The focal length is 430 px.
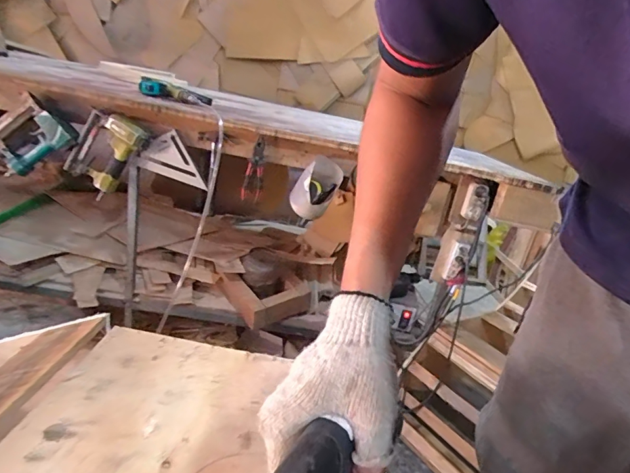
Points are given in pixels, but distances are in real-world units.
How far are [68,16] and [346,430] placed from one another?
2.499 meters

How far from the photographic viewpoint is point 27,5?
2119mm

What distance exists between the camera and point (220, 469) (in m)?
0.444

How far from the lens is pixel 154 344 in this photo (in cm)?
60.7

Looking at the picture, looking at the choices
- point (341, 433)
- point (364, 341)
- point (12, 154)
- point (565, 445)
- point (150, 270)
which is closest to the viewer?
point (341, 433)

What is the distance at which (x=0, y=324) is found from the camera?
134.7 centimetres

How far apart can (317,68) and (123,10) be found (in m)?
1.002

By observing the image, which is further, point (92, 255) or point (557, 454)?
point (92, 255)

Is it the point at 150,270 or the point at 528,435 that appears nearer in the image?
the point at 528,435

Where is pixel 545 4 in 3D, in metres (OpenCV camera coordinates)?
(0.103, -0.104, 0.191)

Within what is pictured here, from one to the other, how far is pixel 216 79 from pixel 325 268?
1.328 metres

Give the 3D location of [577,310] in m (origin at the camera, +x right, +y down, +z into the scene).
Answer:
(0.269, 0.076, 0.433)

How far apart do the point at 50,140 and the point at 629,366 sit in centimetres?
124.8

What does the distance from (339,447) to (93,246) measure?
1.329 meters

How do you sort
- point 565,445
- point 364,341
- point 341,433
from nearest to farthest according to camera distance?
point 341,433 < point 364,341 < point 565,445

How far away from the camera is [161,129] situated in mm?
1114

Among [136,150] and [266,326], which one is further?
[266,326]

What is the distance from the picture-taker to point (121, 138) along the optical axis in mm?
1097

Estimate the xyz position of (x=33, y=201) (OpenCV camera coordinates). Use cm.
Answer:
(-92.1, -11.5, 145.2)

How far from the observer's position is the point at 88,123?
42.89 inches

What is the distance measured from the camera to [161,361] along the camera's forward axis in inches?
22.79

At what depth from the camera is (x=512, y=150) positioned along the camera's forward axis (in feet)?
8.063

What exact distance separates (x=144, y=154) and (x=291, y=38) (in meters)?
1.319
